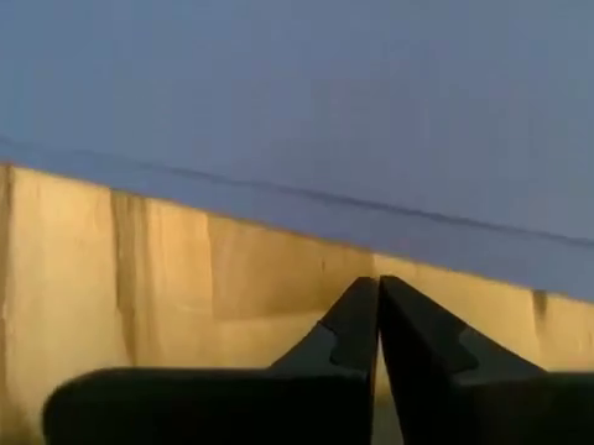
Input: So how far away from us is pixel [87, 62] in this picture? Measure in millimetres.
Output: 117 millimetres
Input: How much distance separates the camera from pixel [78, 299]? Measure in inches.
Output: 4.3 inches
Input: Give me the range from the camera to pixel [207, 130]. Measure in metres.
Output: 0.115 metres
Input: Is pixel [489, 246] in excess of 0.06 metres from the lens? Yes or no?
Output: Yes
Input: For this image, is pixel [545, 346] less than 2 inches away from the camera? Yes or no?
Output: No
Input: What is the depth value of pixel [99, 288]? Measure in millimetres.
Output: 111 millimetres
